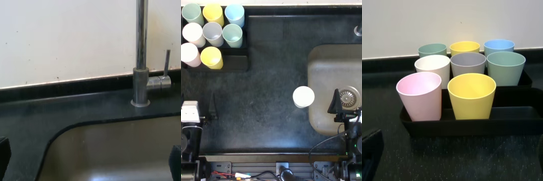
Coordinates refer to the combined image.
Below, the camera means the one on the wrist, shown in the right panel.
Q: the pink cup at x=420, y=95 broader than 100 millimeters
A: No
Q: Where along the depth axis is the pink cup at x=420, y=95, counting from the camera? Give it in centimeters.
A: 24.2 centimeters
